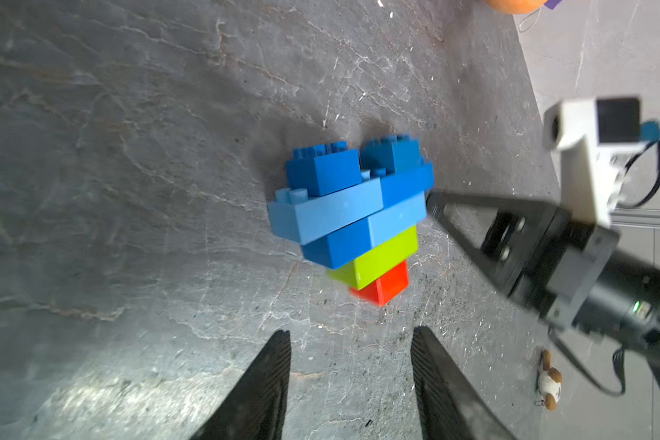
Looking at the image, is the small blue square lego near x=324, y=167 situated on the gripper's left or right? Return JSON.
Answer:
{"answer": "left"}
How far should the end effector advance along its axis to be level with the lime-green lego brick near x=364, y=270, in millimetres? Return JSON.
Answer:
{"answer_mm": 67}
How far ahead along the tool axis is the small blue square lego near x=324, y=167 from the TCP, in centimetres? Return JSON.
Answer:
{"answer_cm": 7.0}
